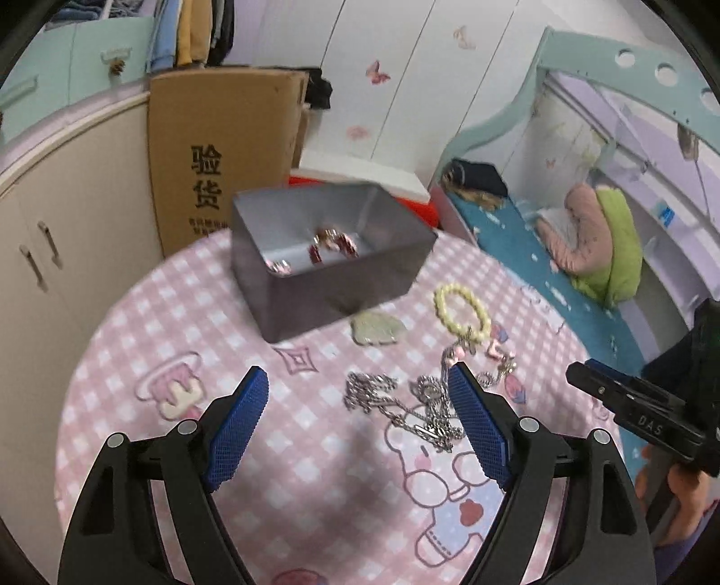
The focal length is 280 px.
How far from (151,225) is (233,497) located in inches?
39.47

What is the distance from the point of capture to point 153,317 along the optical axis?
0.561 ft

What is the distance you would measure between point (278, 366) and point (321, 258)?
0.115 m

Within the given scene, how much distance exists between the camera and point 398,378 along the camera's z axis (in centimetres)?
19.9

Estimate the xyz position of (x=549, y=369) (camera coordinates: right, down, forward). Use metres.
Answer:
(0.216, 0.077, 0.248)

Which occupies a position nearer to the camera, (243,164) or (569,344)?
(569,344)

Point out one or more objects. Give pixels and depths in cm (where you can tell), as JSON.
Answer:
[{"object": "yellow bead bracelet", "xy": [461, 310]}, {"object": "dark red bead bracelet", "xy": [333, 245]}, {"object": "round pink checked table", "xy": [180, 341], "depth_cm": 16.8}, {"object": "pale green pendant", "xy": [376, 329], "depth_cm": 21.7}, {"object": "tall cardboard box", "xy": [216, 157], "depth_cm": 65.1}]

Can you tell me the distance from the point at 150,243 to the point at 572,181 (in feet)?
8.073

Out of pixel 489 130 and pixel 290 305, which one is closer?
pixel 290 305

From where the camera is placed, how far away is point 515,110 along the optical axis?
1090mm

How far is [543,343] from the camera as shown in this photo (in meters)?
0.273

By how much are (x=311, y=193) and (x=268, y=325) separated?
120 millimetres

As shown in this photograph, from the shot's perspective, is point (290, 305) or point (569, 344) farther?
point (569, 344)

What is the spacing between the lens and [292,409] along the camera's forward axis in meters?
0.163

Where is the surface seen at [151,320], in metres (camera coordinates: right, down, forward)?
(-0.155, 0.015, 0.169)

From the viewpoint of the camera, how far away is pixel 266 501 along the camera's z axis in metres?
0.120

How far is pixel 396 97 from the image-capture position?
3.682 ft

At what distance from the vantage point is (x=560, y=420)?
205 millimetres
